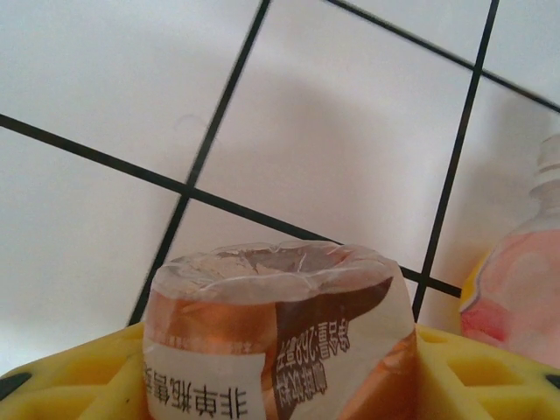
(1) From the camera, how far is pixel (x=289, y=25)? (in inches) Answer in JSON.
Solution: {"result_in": 5.6}
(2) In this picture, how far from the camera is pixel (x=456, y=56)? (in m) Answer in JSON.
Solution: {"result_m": 0.157}
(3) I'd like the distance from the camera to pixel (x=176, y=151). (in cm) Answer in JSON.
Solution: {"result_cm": 12.8}
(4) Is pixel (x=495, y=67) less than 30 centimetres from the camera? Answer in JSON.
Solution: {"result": true}
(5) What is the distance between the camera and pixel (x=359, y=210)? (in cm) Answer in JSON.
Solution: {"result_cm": 13.9}
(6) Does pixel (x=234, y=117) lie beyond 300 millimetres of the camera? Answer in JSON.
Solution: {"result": false}
